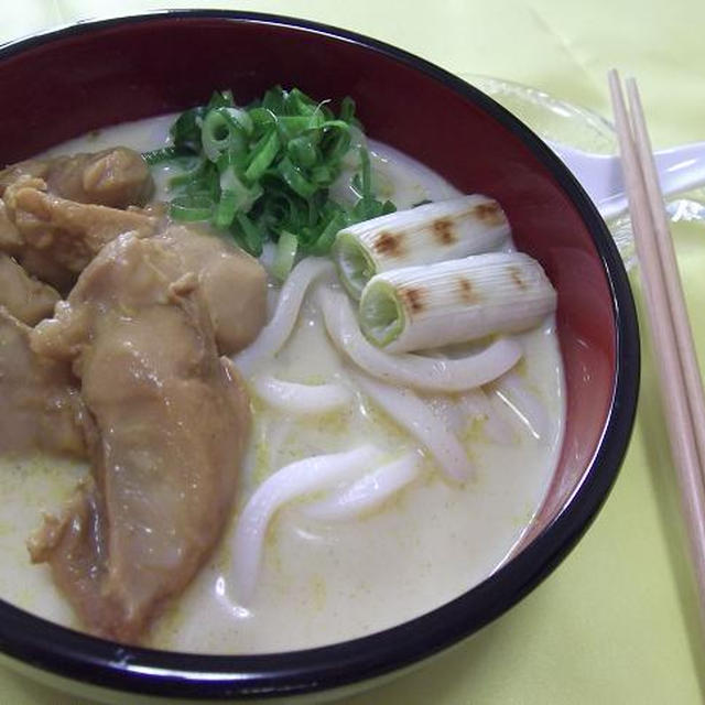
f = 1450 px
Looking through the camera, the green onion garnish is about 13.9 inches away.
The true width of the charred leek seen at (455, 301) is 0.7 inches.
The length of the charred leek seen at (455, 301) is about 1.8 inches.
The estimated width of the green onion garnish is 1.6 inches.
